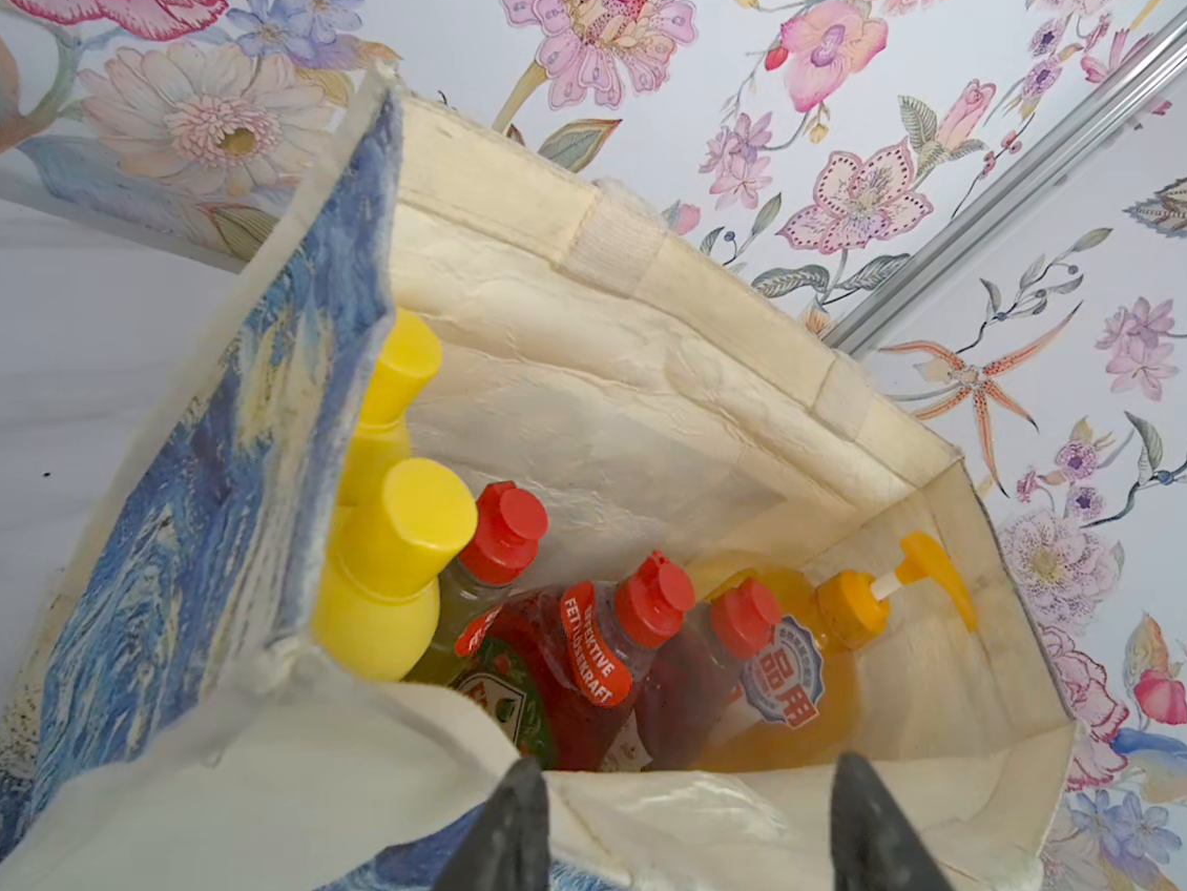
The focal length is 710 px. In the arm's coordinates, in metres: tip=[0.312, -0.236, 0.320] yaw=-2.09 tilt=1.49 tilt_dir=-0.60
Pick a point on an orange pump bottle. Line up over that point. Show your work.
Orange pump bottle: pixel (852, 613)
Where the gripper would land: below the picture
Error right in the picture ≈ 0.190 m
Error up in the picture ≈ 0.195 m
Picture right, in the arm's axes = (cos(yaw), sin(yaw)) = (cos(-2.09), sin(-2.09)) = (-0.496, -0.868)
Picture up, in the arm's axes = (-sin(yaw), cos(yaw)) = (0.868, -0.496)
Move = error right × picture right + error up × picture up = 0.190 × (-0.496, -0.868) + 0.195 × (0.868, -0.496) = (0.075, -0.262) m
Target = tip + move = (0.312, -0.236) + (0.075, -0.262) = (0.387, -0.498) m
Distance to move = √(0.075² + (-0.262)²) = 0.273 m
Lined up to begin with (within 0.02 m)? 0.273 ≥ 0.02, so no
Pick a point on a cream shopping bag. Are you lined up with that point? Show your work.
Cream shopping bag: pixel (679, 394)
Where the gripper would land: below the picture
Error right in the picture ≈ 0.051 m
Error up in the picture ≈ 0.218 m
Picture right, in the arm's axes = (cos(yaw), sin(yaw)) = (cos(-2.09), sin(-2.09)) = (-0.496, -0.868)
Picture up, in the arm's axes = (-sin(yaw), cos(yaw)) = (0.868, -0.496)
Move = error right × picture right + error up × picture up = 0.051 × (-0.496, -0.868) + 0.218 × (0.868, -0.496) = (0.164, -0.152) m
Target = tip + move = (0.312, -0.236) + (0.164, -0.152) = (0.476, -0.388) m
Distance to move = √(0.164² + (-0.152)²) = 0.224 m
Lined up (within 0.02 m)? 0.224 ≥ 0.02, so no
